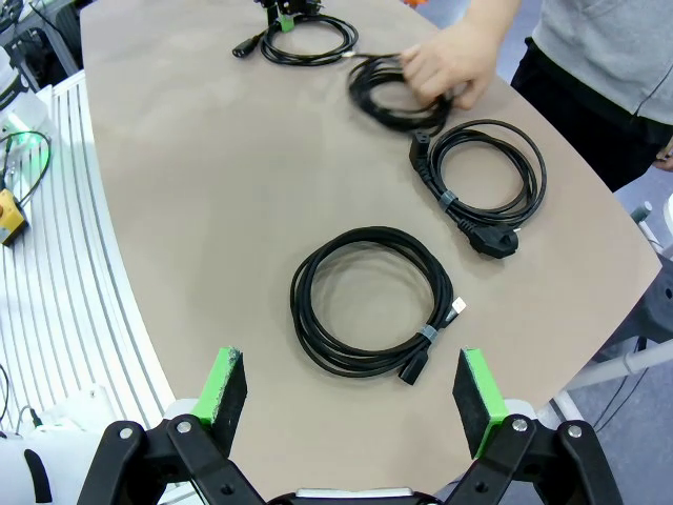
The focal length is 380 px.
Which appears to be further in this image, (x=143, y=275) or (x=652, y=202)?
(x=652, y=202)

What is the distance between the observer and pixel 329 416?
0.326 meters

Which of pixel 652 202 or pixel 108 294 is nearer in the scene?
pixel 108 294

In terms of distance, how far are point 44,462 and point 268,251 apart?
1.186 ft

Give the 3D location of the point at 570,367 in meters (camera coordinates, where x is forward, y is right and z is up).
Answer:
(0.344, 0.250, -0.117)

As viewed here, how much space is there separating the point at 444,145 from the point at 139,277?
385 mm

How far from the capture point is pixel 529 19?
2.138m

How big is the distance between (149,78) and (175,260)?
34.5 centimetres

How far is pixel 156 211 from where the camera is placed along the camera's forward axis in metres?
0.410

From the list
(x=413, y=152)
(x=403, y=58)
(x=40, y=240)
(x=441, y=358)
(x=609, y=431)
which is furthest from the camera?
(x=609, y=431)

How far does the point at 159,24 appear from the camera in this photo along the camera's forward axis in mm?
589

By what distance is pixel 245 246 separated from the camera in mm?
393

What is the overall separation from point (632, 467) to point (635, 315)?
728 millimetres

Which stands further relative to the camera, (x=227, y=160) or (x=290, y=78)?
(x=290, y=78)

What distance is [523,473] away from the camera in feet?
0.281

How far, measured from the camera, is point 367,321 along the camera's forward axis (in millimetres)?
364

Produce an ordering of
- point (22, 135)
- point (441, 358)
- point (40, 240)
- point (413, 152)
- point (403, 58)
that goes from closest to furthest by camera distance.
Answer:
1. point (441, 358)
2. point (413, 152)
3. point (403, 58)
4. point (40, 240)
5. point (22, 135)

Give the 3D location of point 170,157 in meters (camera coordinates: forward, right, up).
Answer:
(0.444, -0.215, 0.131)

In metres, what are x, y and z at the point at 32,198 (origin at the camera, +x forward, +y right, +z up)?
(0.595, -0.632, 0.125)

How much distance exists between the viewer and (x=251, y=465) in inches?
11.98

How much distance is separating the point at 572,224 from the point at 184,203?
0.475 meters

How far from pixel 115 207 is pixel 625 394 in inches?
67.47

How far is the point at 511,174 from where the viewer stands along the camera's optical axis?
1.451 feet
